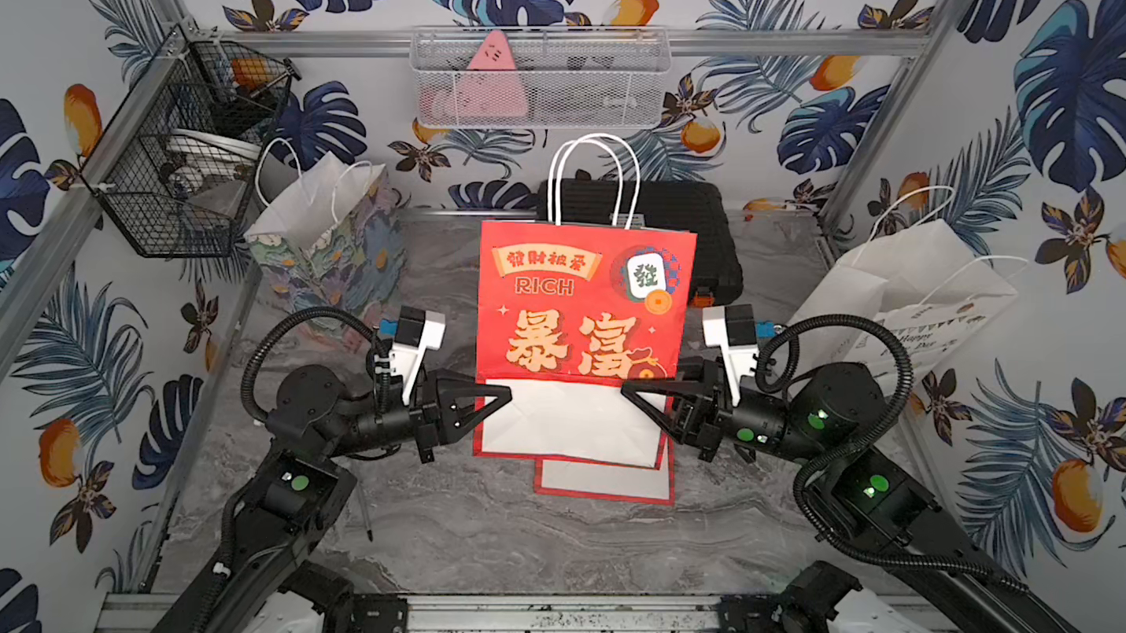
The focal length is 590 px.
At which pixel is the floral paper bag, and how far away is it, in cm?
(333, 227), 85.7 cm
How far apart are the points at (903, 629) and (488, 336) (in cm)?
51.4
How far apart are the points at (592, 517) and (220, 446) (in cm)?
58.6
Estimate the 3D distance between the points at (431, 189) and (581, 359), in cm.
73.2
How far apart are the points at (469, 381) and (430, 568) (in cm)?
36.1
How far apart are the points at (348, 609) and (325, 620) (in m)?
0.037
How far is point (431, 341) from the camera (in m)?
0.576
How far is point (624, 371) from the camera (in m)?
0.614
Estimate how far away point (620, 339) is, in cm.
60.4
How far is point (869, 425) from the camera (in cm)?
48.7
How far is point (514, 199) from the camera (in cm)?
127.0
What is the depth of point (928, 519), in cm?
50.7
